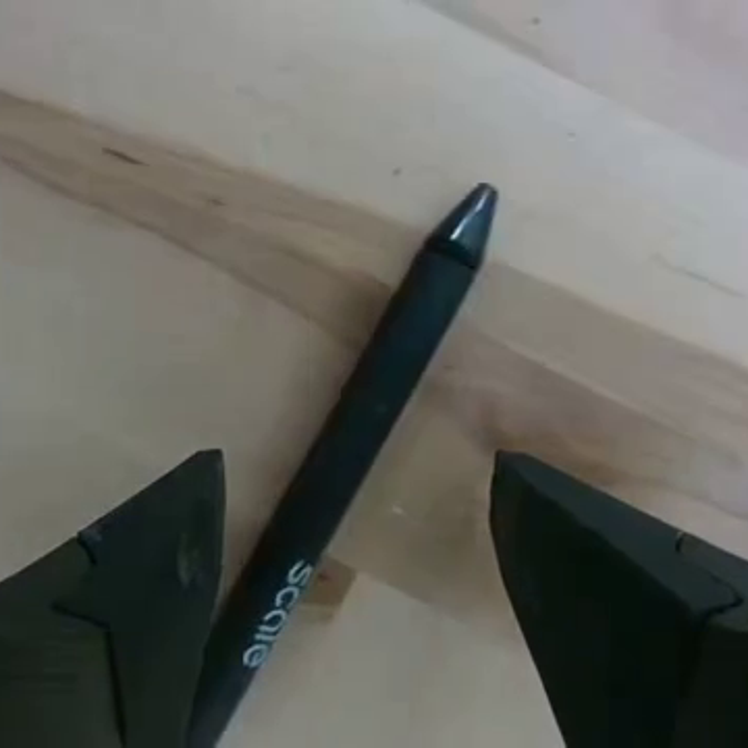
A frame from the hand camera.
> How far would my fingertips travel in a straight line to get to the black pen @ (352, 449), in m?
Around 0.007 metres to the black pen @ (352, 449).
